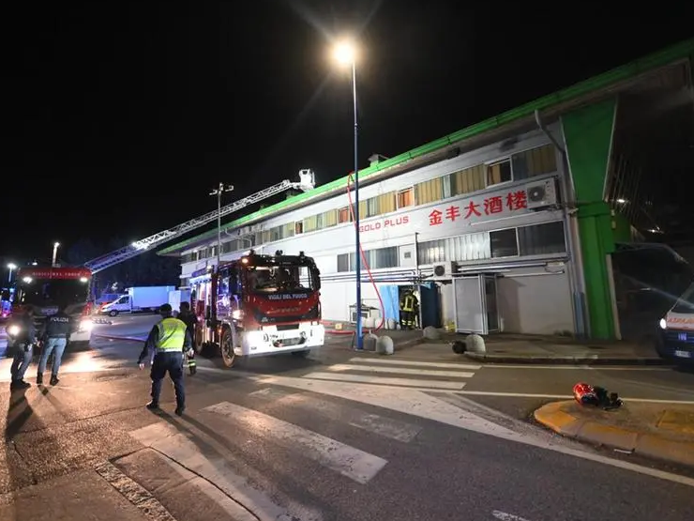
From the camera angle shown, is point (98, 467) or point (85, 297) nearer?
point (98, 467)

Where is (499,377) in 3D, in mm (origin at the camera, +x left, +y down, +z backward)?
(-3313, 2552, -8126)

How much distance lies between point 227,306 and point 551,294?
37.8 feet

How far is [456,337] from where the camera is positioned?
14387mm

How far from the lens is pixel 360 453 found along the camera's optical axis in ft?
14.2

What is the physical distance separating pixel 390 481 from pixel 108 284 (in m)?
64.6

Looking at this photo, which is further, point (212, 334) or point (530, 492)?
point (212, 334)

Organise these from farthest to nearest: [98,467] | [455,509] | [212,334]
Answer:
1. [212,334]
2. [98,467]
3. [455,509]

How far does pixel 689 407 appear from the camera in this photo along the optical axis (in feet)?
18.1

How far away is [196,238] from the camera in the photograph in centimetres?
3861

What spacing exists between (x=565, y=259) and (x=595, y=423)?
9.90 meters

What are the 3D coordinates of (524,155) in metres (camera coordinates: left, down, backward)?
(-7.13, -4.23, -14.82)

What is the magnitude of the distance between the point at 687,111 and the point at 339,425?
18126mm

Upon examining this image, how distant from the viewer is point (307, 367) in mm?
9685

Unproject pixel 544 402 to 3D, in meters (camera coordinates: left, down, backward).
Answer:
(-3.28, 2.35, -6.22)

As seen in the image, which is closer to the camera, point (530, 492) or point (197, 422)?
point (530, 492)

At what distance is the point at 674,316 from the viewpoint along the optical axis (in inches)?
322

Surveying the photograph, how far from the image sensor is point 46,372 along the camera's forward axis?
9.83 metres

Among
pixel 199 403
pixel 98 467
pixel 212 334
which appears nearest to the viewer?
pixel 98 467

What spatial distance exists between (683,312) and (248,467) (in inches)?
373

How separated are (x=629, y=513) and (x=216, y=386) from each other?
23.0ft

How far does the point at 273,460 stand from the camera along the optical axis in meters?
4.23

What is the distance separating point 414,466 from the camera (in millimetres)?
4018
